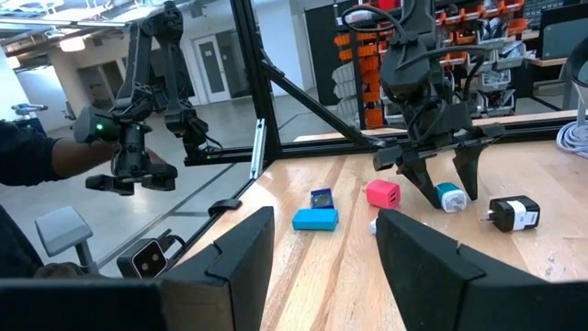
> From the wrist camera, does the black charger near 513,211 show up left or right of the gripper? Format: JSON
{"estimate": "right"}
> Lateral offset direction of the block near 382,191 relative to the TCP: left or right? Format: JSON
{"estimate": "right"}
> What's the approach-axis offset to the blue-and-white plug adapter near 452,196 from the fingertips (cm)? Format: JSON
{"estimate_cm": 26.3}
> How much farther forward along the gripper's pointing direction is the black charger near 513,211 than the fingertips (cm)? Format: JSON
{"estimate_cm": 19.7}
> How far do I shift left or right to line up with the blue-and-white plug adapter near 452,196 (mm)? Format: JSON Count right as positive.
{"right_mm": 201}
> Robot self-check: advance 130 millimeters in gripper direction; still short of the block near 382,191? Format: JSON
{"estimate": true}
